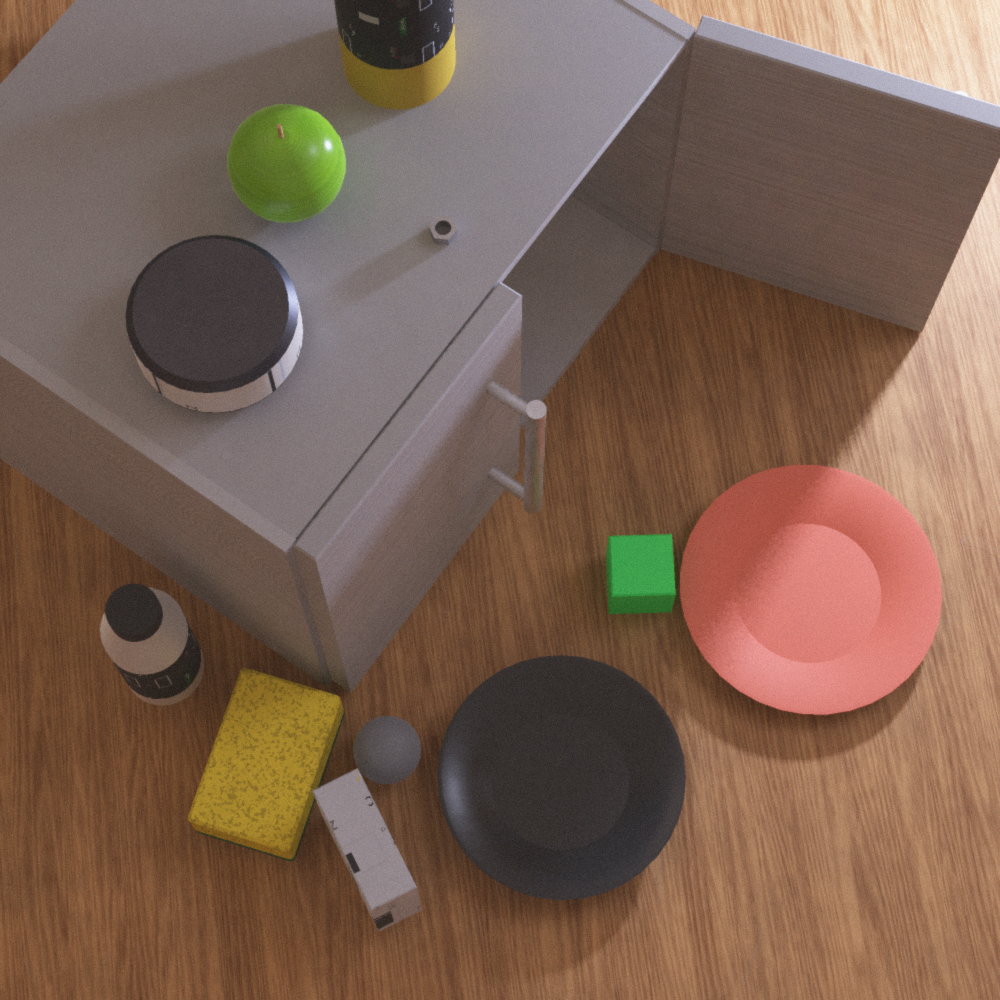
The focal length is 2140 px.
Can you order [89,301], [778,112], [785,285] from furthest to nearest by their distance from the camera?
[785,285] > [778,112] > [89,301]

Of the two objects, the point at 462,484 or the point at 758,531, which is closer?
the point at 462,484

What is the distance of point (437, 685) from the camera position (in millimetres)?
1287

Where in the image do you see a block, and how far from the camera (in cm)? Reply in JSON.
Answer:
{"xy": [640, 574], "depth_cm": 127.1}

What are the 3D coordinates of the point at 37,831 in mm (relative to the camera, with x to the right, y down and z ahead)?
(-272, 195, 1258)

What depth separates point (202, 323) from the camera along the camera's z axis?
3.438 ft

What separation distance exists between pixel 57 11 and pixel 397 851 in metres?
0.638

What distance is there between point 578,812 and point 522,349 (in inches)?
11.67

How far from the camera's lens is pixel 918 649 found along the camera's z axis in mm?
1280

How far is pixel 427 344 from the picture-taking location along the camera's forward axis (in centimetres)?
108.2

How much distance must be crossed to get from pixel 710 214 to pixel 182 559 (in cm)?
38.6

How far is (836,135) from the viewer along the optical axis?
1185 mm

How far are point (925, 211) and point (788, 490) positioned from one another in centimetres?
19.5

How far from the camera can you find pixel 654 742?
4.135 ft

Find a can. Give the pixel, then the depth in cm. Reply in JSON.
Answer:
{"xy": [214, 323], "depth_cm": 104.8}

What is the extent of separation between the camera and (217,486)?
1.056 metres

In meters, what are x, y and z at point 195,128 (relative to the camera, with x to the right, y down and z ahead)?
(-0.160, -0.195, 1.124)

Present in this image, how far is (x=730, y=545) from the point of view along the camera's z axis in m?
1.307

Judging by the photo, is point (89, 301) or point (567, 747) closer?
point (89, 301)
